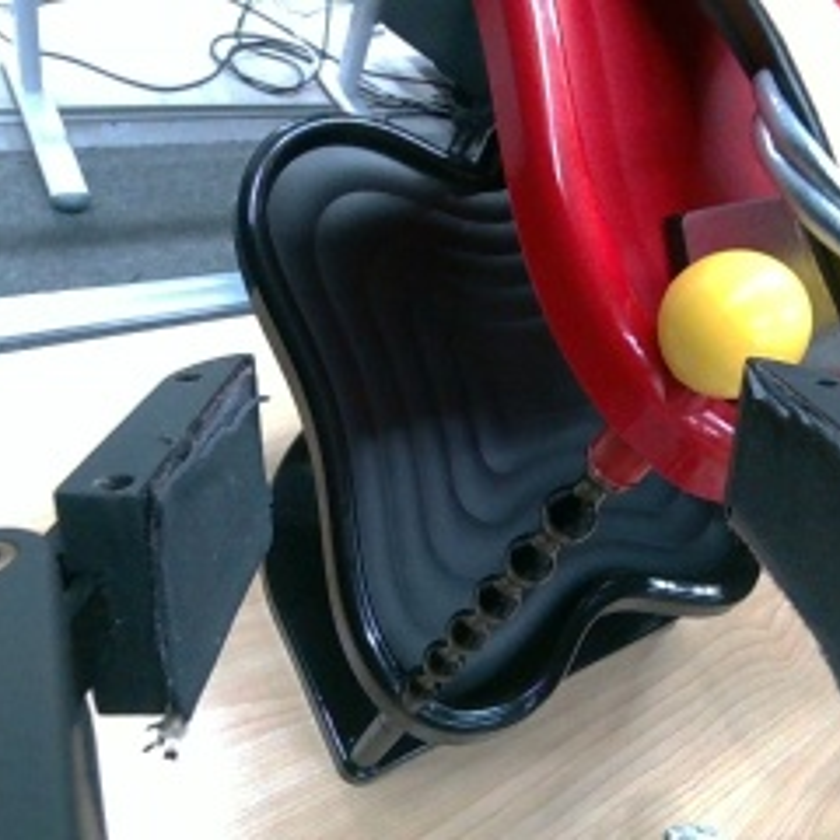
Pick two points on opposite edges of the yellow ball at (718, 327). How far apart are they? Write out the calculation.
Real size ≈ 3.0 cm
Opposite edges: (667, 357), (800, 280)
Apparent size = sqrt((800 - 667)^2 + (357 - 280)^2) = 154 px
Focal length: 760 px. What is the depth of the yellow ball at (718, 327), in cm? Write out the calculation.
Distance = focal length * real size / apparent size = 760 * 3.0 / 154 = 14.8 cm
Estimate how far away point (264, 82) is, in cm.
191.7
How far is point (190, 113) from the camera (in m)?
1.73
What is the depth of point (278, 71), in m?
1.97
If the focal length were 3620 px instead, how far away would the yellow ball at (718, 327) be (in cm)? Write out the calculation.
Distance = focal length * real size / apparent size = 3620 * 3.0 / 154 = 70.5 cm
